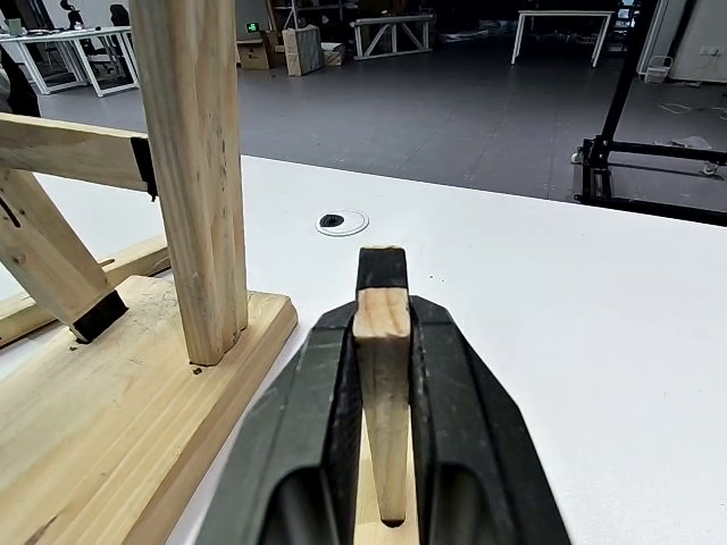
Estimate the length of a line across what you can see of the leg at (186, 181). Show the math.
Actual span ≈ 3.4 cm
Opposite edges: (156, 183), (239, 179)
Span in pixels = √((239 - 156)² + (183 - 179)²) = 83 px
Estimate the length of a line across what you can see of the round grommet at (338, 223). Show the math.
Actual span ≈ 5.2 cm
Opposite edges: (316, 223), (368, 223)
Span in pixels = 368 - 316 = 52 px
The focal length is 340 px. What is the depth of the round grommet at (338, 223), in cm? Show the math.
Distance = focal length × actual span / span in pixels = 340 × 5.2 / 52 = 34.0 cm
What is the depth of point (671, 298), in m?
0.241
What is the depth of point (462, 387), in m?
0.062
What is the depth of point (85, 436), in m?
0.163
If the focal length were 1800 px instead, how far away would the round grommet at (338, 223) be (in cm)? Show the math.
Distance = focal length × actual span / span in pixels = 1800 × 5.2 / 52 = 180.0 cm
